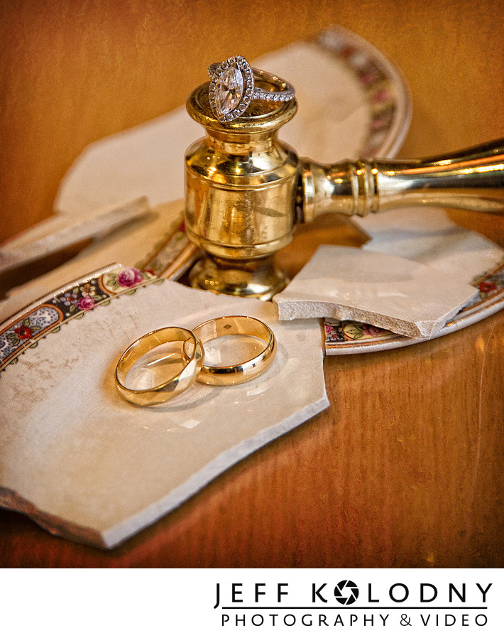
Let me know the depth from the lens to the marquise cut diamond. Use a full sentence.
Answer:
The range from the camera to the marquise cut diamond is 21.9 centimeters.
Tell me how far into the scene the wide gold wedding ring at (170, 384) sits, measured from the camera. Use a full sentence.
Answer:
The distance from the camera to the wide gold wedding ring at (170, 384) is 20.4 centimeters.
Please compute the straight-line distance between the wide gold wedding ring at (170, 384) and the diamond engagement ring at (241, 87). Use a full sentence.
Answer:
The estimated distance from the diamond engagement ring at (241, 87) to the wide gold wedding ring at (170, 384) is 7.1 centimeters.
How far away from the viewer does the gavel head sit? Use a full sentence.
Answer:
From the viewpoint of this photo, the gavel head is 22.9 centimeters away.
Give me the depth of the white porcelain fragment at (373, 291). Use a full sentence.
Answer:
The white porcelain fragment at (373, 291) appears at a camera distance of 23.5 centimeters.
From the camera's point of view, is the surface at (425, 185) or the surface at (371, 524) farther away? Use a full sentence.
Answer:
Of the pair the surface at (371, 524) and the surface at (425, 185), the one farther out is the surface at (425, 185).
